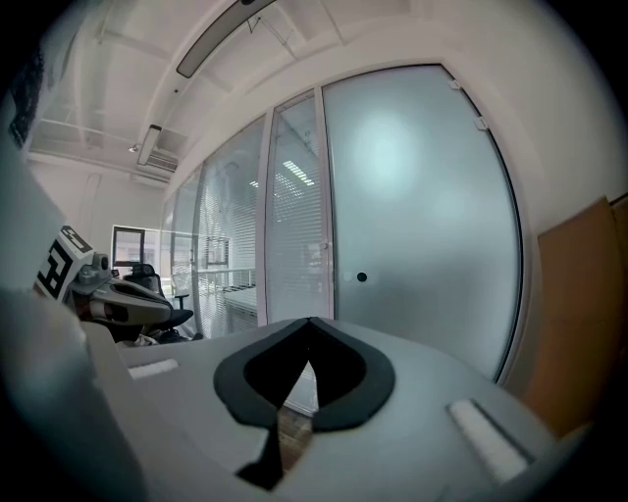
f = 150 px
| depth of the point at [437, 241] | 46.1 cm |
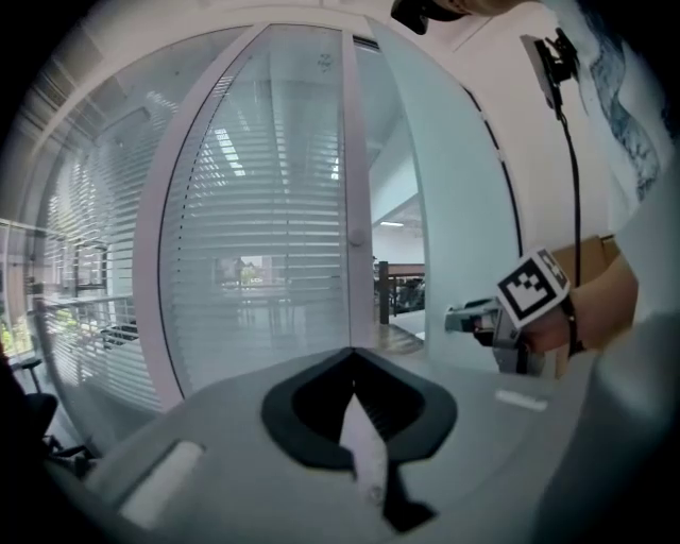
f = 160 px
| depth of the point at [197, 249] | 22.8 cm |
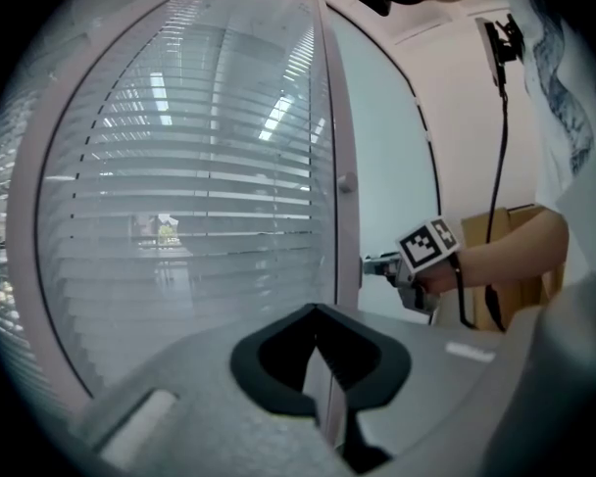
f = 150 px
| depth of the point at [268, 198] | 16.5 cm |
